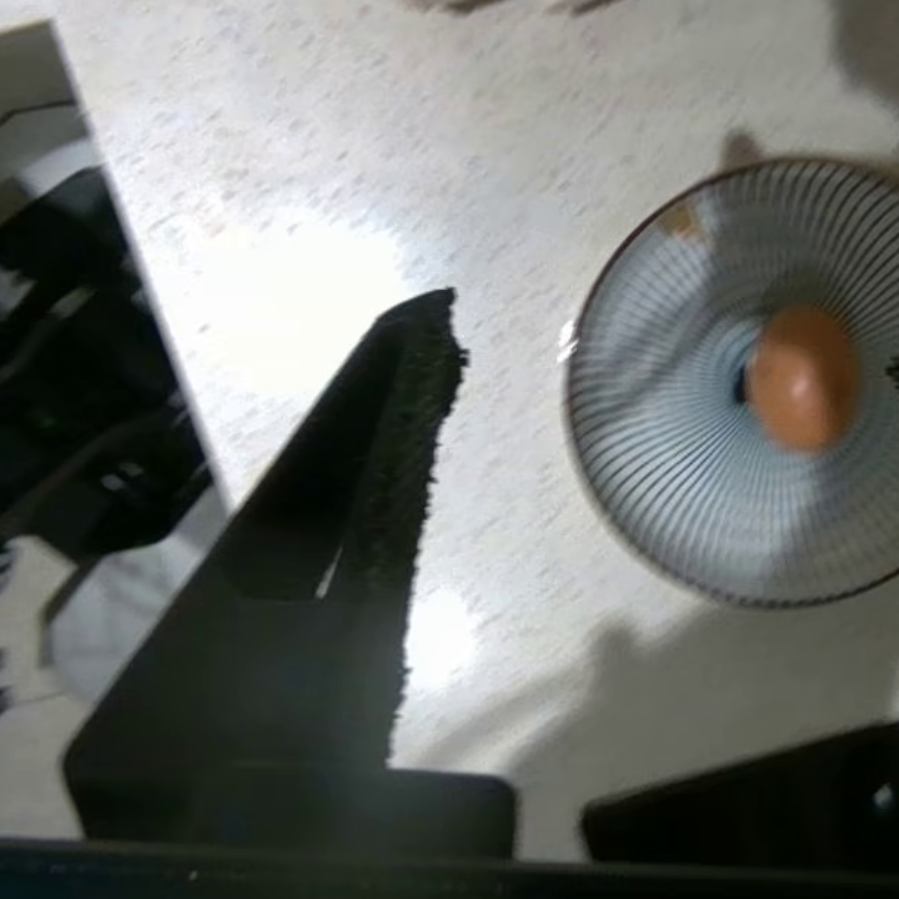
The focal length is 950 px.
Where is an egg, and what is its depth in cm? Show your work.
Location: (803, 374)
Endpoints: (802, 306), (802, 454)
Apparent span = 454 − 306 = 148 px
Real span ≈ 5.7 cm
Depth = focal length × real span ÷ apparent span = 950 × 5.7 ÷ 148 = 36.6 cm
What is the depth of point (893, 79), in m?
0.356
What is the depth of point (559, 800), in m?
0.446
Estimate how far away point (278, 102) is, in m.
0.364
